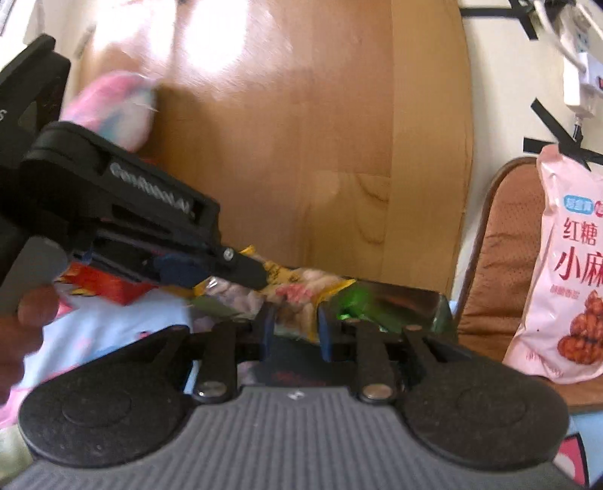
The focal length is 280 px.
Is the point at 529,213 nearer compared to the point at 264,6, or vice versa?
the point at 529,213

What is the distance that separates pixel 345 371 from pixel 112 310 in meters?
0.31

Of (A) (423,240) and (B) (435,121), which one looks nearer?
(B) (435,121)

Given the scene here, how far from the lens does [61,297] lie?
0.31 metres

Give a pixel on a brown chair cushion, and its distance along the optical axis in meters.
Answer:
(505, 245), 0.245 meters

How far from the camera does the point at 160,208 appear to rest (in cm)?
10.1

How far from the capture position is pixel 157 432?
3.9 centimetres

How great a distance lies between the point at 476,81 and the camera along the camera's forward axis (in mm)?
222

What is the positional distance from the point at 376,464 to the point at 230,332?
6.1 centimetres

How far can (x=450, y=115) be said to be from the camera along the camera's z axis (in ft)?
0.76

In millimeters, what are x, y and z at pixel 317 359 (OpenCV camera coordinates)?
(14, 73, 162)

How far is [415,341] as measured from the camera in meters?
0.08

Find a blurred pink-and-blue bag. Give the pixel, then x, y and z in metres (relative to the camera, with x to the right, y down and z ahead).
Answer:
(117, 106), at (-0.224, -0.170, 0.271)

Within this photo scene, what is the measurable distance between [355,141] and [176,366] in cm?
27.0

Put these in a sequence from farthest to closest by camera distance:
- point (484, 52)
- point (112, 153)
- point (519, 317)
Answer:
1. point (519, 317)
2. point (484, 52)
3. point (112, 153)

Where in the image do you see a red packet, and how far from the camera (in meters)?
(102,285), 0.335 meters

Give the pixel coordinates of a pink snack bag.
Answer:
[565, 264]

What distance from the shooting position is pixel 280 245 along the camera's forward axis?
0.35m

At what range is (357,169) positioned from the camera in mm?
287

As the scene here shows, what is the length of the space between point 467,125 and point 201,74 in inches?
13.34

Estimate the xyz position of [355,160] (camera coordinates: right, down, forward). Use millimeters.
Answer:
(65, -86, 285)
